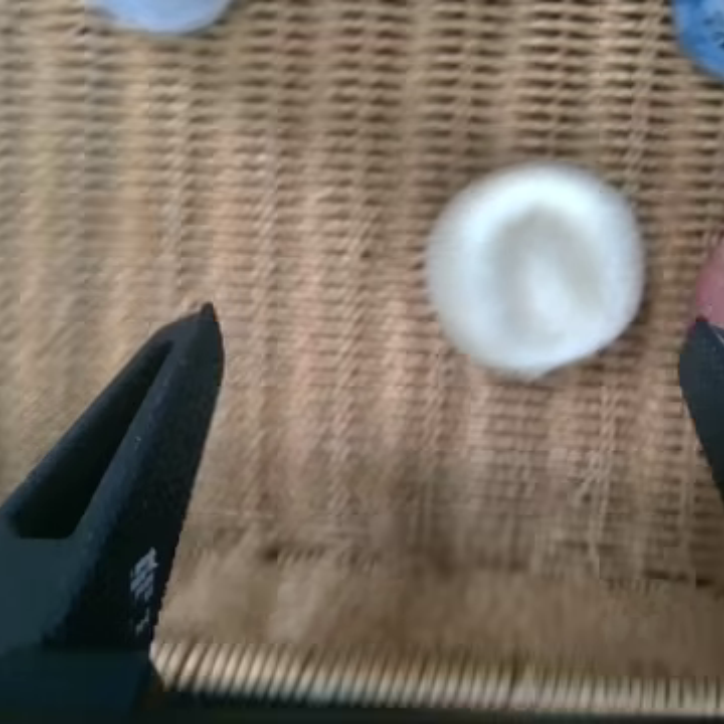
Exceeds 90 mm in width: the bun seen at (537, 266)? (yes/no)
no
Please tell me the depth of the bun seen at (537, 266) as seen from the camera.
It's about 17.1 cm away.
